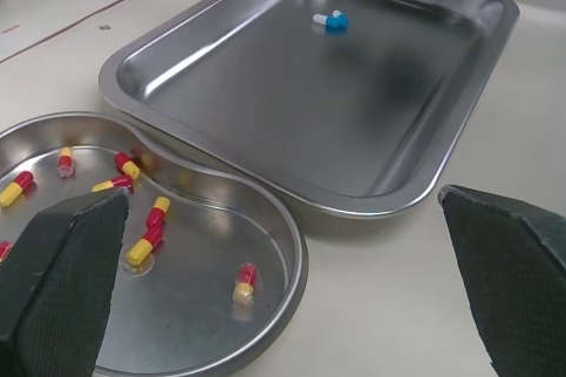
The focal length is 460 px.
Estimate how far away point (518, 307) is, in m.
0.074
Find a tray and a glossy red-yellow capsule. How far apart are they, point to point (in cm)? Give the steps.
Tray: at (347, 121), depth ≈ 29.3 cm
Glossy red-yellow capsule: at (25, 179), depth ≈ 23.8 cm
Difference across the image ≈ 18.2 cm
Depth difference = 29.3 − 23.8 = 5.5 cm
Total distance = √(difference across the image² + depth difference²) = √(18.2² + 5.5²) = 19.0 cm
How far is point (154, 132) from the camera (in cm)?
25.3
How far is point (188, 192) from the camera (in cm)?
23.9
